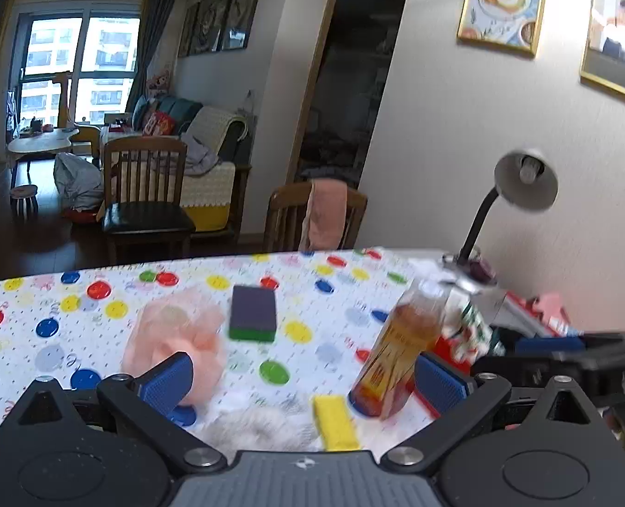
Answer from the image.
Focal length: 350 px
Operator: Report the depth value at point (361,75).
Options: 1.72 meters | 3.43 meters
Robot: 3.43 meters
Operator: Tell me which of point (69,259) and point (537,306) is more distant from the lens.
Options: point (537,306) | point (69,259)
Robot: point (69,259)
Operator: am i right that point (299,21) is further from camera than point (124,3)
Options: No | Yes
Robot: No
Operator: distance from camera to point (368,88)?
Options: 2.28 meters | 1.54 meters | 4.97 meters | 3.36 meters
Robot: 3.36 meters
Operator: Distance, point (361,75) to point (69,259)?
Options: 0.44 meters | 1.69 meters | 0.87 meters | 3.30 meters
Robot: 3.30 meters
Operator: Find the distance between point (257,20) and the camera.
Options: 3.54 meters | 1.99 meters | 1.12 meters | 6.31 meters
Robot: 1.99 meters
